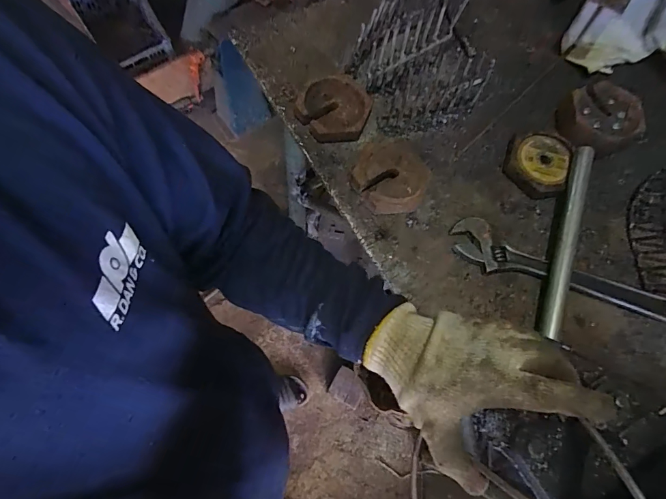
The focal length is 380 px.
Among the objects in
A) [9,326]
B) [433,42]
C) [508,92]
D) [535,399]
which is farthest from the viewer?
[508,92]

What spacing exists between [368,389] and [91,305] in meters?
1.053

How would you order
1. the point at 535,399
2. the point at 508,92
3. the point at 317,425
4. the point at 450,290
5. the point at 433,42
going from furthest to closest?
the point at 317,425 > the point at 508,92 > the point at 433,42 > the point at 450,290 > the point at 535,399

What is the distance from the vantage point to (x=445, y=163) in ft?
1.811

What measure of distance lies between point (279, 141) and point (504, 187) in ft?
4.096

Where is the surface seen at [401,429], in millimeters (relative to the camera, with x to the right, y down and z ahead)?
(218, 574, 1217)

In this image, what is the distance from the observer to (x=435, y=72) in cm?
61.0

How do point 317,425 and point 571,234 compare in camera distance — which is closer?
point 571,234

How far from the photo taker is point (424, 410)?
302mm

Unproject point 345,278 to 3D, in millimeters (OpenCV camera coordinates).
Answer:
(11, 26, 348)

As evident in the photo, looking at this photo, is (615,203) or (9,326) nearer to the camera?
(9,326)

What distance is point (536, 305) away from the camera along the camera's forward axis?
1.587 ft

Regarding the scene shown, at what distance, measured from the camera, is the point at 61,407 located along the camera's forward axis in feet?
0.582

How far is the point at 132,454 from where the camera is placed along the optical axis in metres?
0.215

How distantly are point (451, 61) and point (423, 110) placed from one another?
10.8cm

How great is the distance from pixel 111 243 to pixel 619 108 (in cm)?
66.8

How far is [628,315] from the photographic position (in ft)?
1.567

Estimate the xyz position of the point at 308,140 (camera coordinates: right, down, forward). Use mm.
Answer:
(-34, -154, 538)

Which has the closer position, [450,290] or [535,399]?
[535,399]

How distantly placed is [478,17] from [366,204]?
44.4cm

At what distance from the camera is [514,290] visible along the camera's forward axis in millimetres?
486

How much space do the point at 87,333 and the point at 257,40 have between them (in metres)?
0.550

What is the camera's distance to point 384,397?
111.4 centimetres
